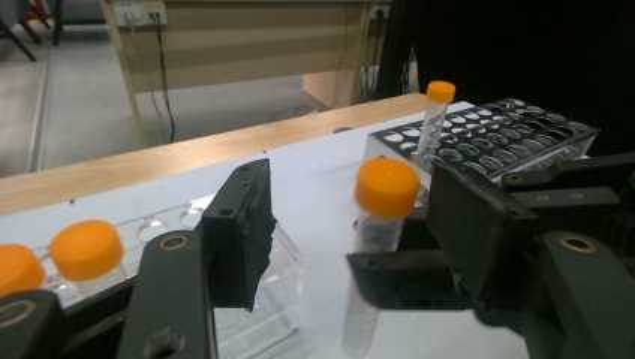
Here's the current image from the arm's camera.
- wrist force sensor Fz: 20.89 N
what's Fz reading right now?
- 20.89 N
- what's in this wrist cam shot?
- A black two-finger gripper is next to a clear tube with an orange cap, with more capped tubes and racks on a table.
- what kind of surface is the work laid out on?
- a white tabletop with a wooden edge
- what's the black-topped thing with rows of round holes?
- It's a tube rack.
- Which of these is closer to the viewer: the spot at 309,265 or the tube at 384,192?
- The tube at 384,192.
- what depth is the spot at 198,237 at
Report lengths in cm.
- 6.8cm.
